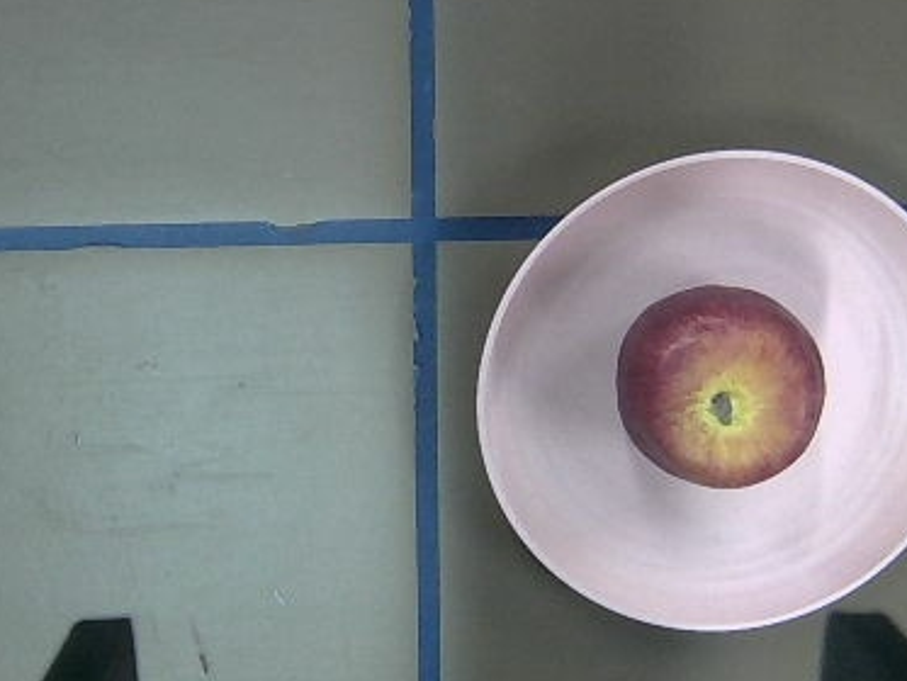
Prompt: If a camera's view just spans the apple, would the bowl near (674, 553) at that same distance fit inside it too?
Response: no

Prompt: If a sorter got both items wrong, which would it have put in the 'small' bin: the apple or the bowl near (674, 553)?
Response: the bowl

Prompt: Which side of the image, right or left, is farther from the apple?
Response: left

